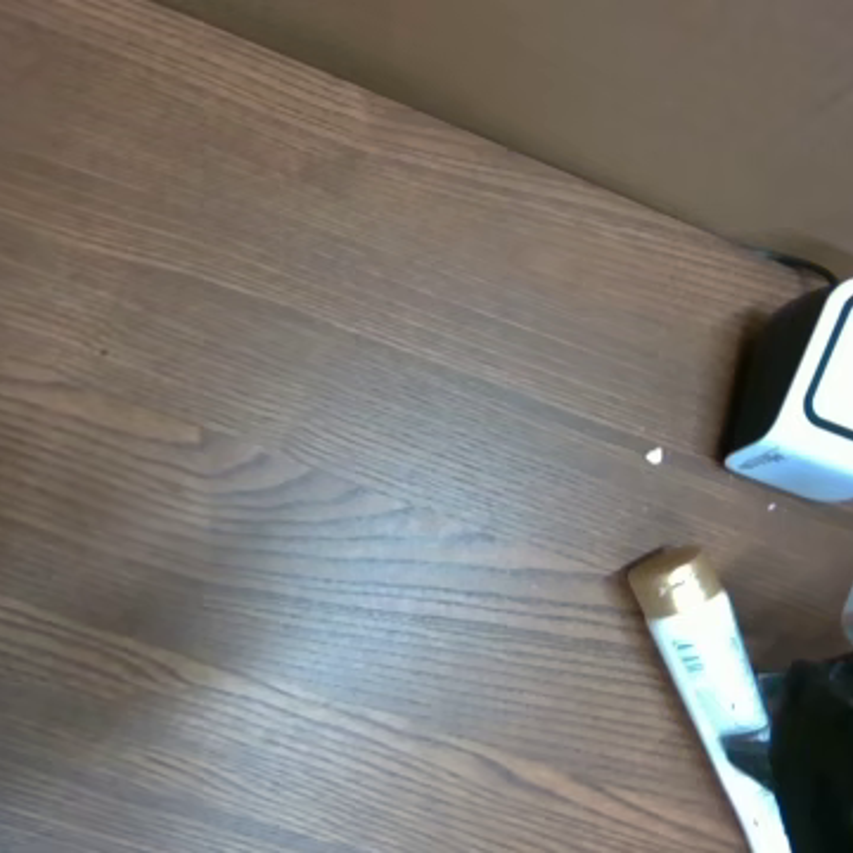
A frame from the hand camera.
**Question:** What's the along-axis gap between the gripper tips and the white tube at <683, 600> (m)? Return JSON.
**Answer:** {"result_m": 0.284}

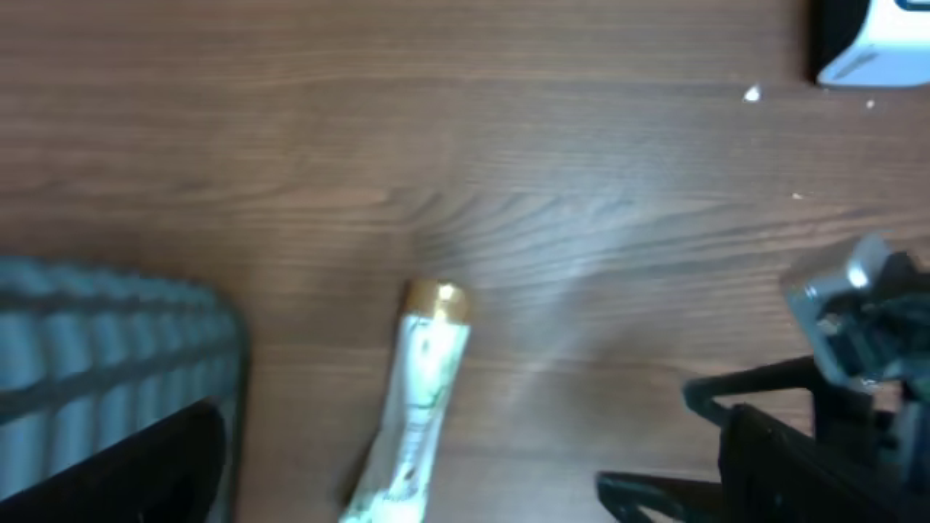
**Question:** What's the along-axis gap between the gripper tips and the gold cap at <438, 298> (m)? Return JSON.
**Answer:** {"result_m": 0.198}

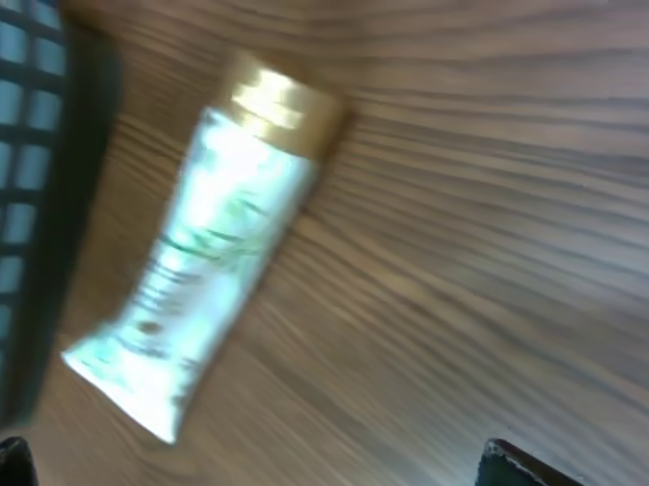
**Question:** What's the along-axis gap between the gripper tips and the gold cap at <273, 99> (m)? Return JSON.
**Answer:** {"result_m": 0.129}

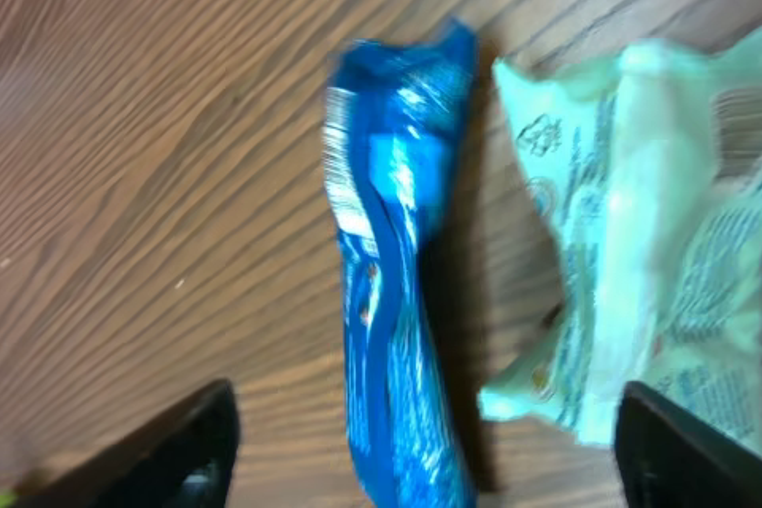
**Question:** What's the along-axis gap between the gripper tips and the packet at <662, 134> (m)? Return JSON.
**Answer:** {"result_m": 0.036}

